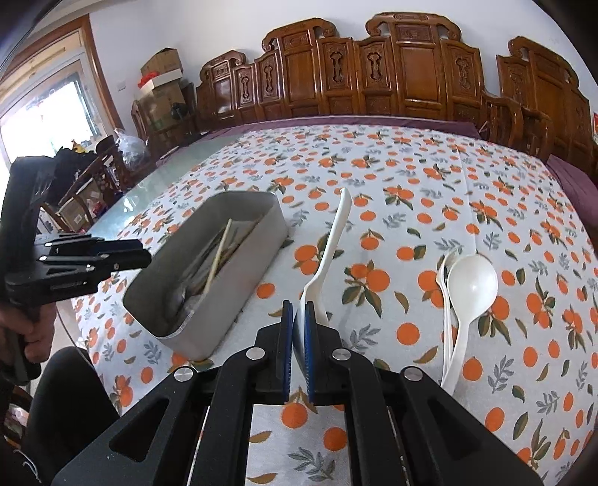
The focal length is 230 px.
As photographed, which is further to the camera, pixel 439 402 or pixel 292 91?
pixel 292 91

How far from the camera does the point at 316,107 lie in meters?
1.19

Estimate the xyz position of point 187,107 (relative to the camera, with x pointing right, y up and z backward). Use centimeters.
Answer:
(-95.7, 125.0, -153.2)

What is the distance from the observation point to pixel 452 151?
1.277 ft

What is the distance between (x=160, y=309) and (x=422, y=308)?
0.981ft

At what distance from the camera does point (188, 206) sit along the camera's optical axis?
437 mm

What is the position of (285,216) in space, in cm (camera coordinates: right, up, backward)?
(-1.8, 5.2, -32.9)

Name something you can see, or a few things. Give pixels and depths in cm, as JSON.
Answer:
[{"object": "white plastic spoon", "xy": [328, 247], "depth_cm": 15.7}, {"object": "metal tray", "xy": [232, 295], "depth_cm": 21.4}, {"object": "orange-print tablecloth", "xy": [410, 195], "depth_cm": 30.4}]

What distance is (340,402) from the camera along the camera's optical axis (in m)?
0.07

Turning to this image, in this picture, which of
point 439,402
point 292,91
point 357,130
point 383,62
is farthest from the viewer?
point 292,91

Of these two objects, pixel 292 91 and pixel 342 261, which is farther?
pixel 292 91

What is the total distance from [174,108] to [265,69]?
2.773 feet

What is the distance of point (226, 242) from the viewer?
0.31 m

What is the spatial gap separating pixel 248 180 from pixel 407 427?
1.535 ft

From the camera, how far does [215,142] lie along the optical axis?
0.81m

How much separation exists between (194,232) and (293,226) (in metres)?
0.14

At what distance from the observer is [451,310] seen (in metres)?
0.18

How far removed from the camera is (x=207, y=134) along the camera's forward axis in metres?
1.62
